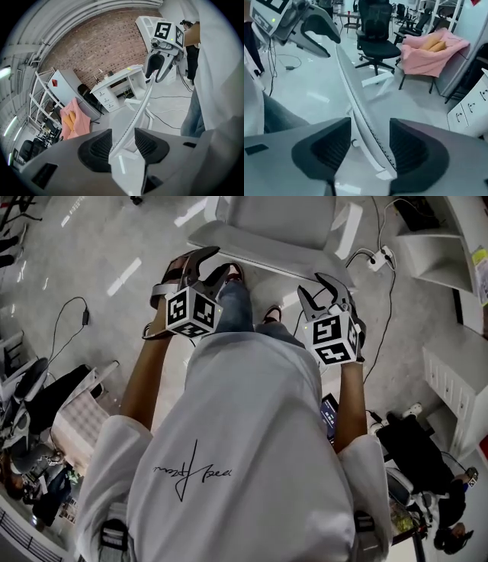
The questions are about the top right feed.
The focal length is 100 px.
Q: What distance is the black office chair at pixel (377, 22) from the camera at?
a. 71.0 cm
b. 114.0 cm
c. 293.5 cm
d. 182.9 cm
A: b
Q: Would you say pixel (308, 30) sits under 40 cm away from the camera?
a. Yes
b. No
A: a
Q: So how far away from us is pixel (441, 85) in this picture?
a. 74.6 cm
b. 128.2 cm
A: b
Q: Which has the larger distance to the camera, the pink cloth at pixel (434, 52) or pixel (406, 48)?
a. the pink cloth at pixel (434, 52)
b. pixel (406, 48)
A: b
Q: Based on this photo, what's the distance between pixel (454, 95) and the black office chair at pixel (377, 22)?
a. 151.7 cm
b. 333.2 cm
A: a
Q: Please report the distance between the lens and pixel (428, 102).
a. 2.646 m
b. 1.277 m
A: b
